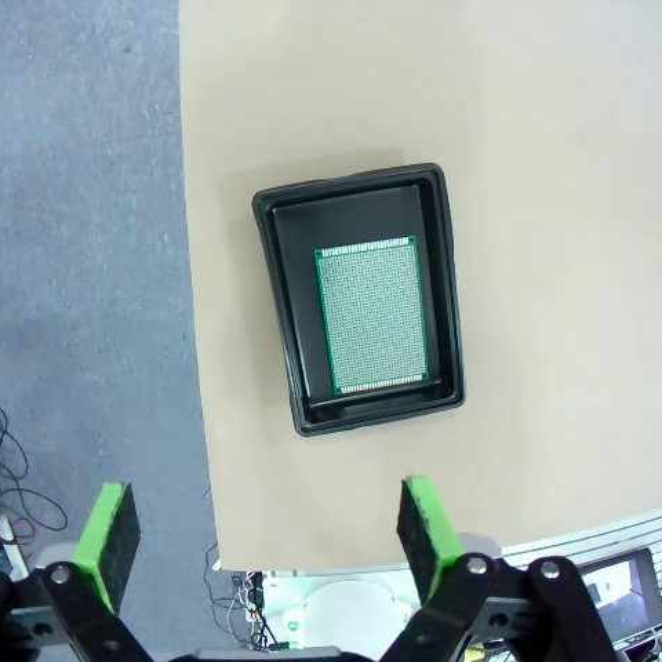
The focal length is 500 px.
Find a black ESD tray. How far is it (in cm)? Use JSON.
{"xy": [392, 203], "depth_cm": 35.8}
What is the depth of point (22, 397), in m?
1.395
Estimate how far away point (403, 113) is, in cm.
34.4
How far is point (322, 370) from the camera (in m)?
0.399
